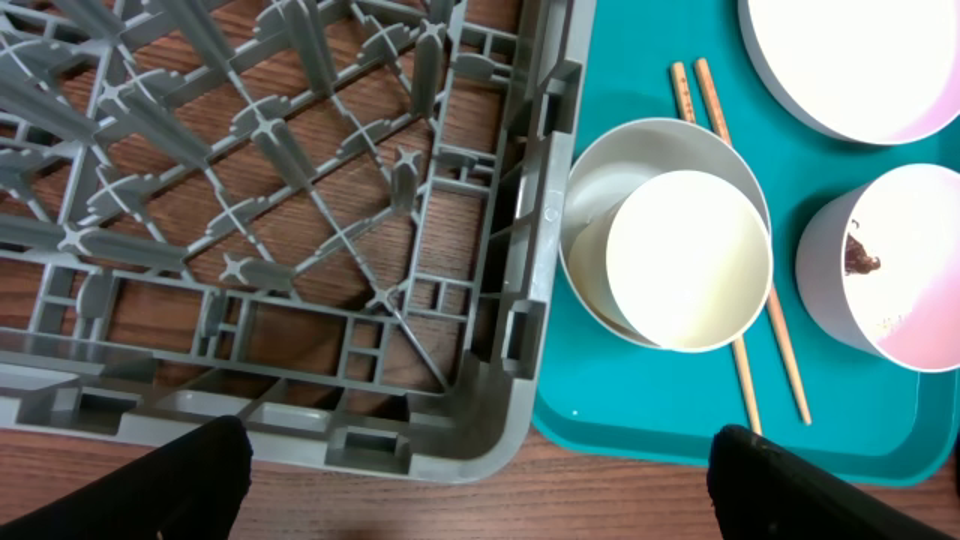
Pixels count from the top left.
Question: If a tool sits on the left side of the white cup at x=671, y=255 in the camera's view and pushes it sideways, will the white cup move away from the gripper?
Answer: yes

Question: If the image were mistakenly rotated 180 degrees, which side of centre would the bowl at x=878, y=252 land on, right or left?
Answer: left

